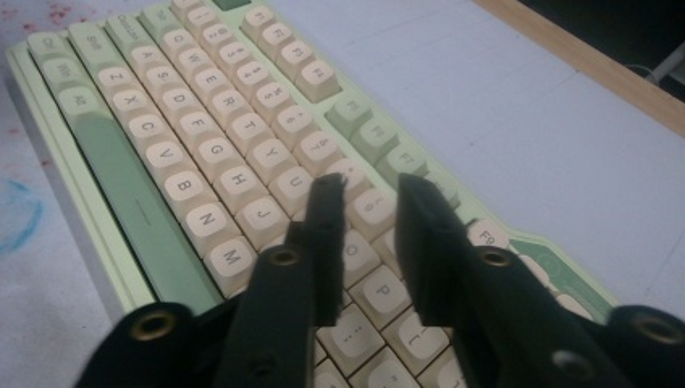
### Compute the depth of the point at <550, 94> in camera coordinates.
Roughly 26.4 centimetres.

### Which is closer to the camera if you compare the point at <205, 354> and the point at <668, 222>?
It looks like the point at <205, 354> is nearer.

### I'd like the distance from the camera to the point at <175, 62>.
It's roughly 18.2 centimetres from the lens.

